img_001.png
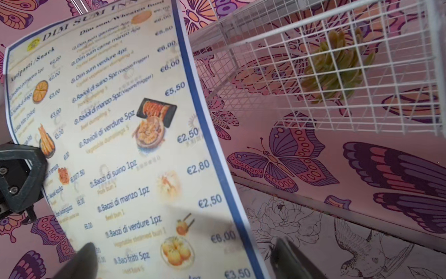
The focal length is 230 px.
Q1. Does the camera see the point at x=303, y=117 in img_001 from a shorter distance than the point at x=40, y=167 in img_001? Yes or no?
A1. no

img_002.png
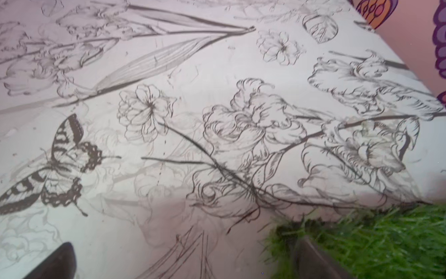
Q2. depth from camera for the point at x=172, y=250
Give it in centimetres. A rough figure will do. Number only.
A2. 15

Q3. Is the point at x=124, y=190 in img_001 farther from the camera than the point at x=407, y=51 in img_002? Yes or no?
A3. no

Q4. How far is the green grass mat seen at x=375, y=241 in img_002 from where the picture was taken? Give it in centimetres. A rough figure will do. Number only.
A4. 15

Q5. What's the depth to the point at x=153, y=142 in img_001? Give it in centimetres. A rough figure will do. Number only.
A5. 13

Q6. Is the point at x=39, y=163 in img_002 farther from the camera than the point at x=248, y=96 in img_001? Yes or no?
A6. no

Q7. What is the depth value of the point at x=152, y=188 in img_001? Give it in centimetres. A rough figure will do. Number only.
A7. 13

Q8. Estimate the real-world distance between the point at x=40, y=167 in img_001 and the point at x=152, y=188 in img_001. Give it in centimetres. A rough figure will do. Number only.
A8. 12

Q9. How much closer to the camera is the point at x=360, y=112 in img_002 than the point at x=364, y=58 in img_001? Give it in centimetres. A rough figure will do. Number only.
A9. 8

